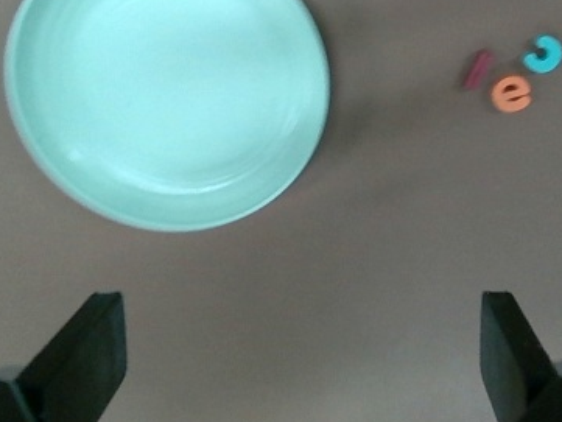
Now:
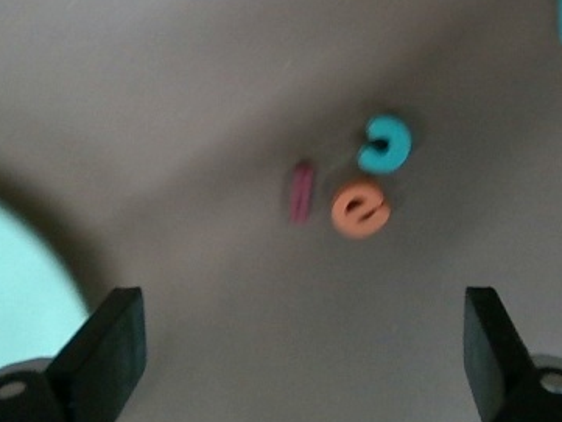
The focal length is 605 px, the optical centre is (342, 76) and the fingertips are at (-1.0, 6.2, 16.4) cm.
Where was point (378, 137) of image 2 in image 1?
[542, 47]
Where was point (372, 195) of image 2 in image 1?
[524, 86]
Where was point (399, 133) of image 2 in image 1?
[556, 49]
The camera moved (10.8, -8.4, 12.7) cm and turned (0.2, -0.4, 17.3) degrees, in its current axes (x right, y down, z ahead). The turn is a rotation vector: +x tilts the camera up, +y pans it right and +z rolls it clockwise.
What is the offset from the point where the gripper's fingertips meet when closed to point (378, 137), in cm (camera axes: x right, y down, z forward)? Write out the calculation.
In image 1: (542, 47)
Lens distortion: small
Without the rotation = (542, 47) rotated by (-0.2, 0.4, -17.3) degrees = (529, -10)
Parallax in x = 529 − 378 = 151 px
Pixels from centre = 529 − 342 = 187 px
Depth = (focal length × move right − pixels from centre × move ahead) / parallax = (605 × 10.8 − 187 × 12.7) / 151 = (6534 − 2374.9) / 151 = 4159.1 / 151 = 27.5 cm
Right of the camera = (x − centre x) × depth / focal length = (378 − 342) × 27.5 / 605 = 1.6 cm
Down from the camera = (y − centre y) × depth / focal length = (137 − 76) × 27.5 / 605 = 2.8 cm
Offset = (right, down, depth) − fingertips = (1.6, 2.8, 27.5) − (-1.0, 6.2, 16.4) = (2.6, -3.4, 11.1) cm
Would closing now pinch that exact spot? no
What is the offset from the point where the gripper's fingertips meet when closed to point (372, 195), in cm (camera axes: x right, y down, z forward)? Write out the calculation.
In image 1: (524, 86)
Lens distortion: small
Without the rotation = (524, 86) rotated by (-0.2, 0.4, -17.3) degrees = (524, 33)
Parallax in y = 33 − 195 = -162 px
Pixels from centre = 33 − 76 = -43 px
Depth = (focal length × move down − pixels from centre × move ahead) / parallax = (605 × (-8.4) − (-43) × 12.7) / (-162) = (-5082 − (-546.1)) / (-162) = -4535.9 / (-162) = 28.0 cm
Right of the camera = (x − centre x) × depth / focal length = (372 − 342) × 28.0 / 605 = 1.4 cm
Down from the camera = (y − centre y) × depth / focal length = (195 − 76) × 28.0 / 605 = 5.5 cm
Offset = (right, down, depth) − fingertips = (1.4, 5.5, 28.0) − (-1.0, 6.2, 16.4) = (2.4, -0.7, 11.6) cm
Would closing now pinch that exact spot? no
